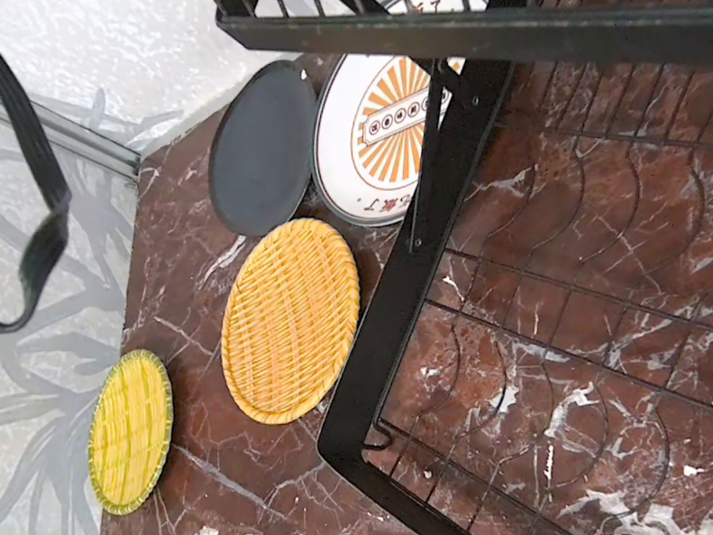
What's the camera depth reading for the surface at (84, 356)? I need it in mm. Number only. 829
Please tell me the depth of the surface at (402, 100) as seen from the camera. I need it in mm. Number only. 553
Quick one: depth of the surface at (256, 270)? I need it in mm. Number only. 604
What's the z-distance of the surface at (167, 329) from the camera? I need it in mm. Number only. 723
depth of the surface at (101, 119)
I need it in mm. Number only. 863
